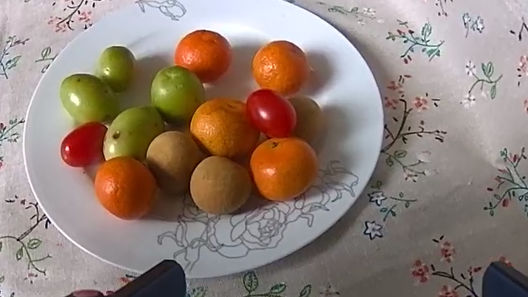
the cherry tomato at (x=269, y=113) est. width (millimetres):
19
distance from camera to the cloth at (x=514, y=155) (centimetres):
25.2
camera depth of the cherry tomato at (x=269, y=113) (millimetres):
218
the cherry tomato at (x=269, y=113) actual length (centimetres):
2.8
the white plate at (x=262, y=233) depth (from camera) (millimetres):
210
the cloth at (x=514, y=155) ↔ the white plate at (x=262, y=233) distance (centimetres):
14.7
